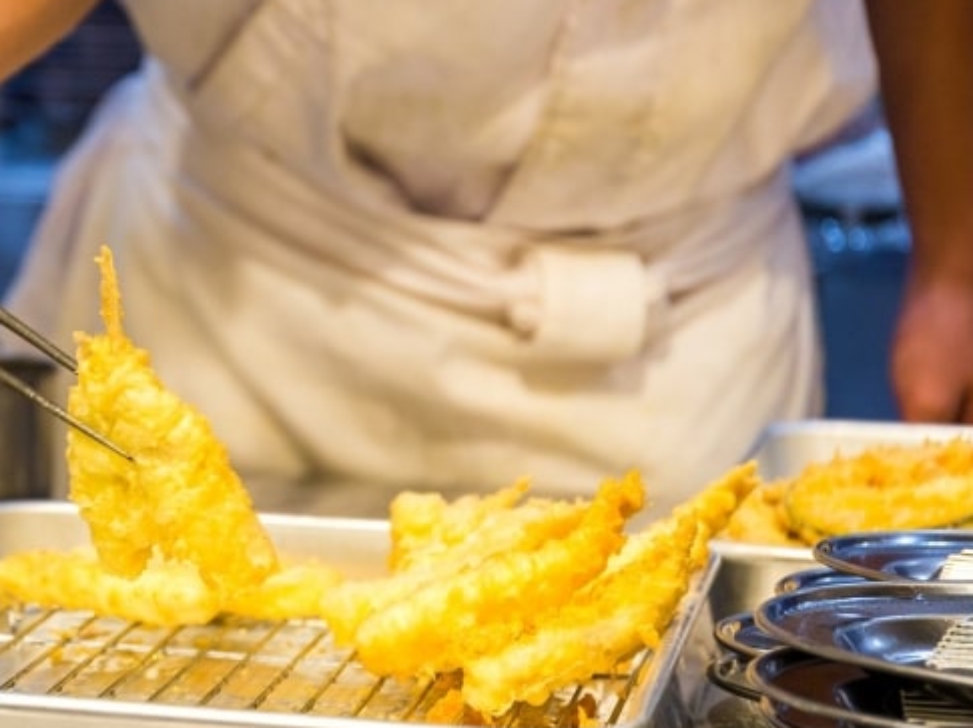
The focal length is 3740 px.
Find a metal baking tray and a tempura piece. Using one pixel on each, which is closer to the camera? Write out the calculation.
Metal baking tray: pixel (163, 706), depth ~ 119.9 cm
Tempura piece: pixel (161, 474), depth ~ 138.7 cm
Compare the depths: 119.9 < 138.7
Closer to the camera: metal baking tray
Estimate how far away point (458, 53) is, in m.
1.92
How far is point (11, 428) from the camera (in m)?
1.78
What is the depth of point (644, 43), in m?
1.93
